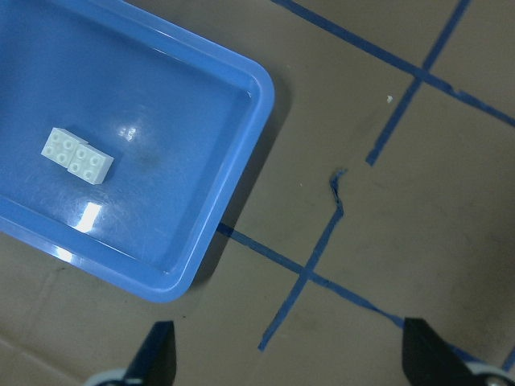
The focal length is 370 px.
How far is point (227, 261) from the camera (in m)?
0.406
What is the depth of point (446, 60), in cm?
37.3
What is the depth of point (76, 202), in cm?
41.4
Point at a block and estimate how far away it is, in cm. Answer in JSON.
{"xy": [90, 164], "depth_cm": 38.8}
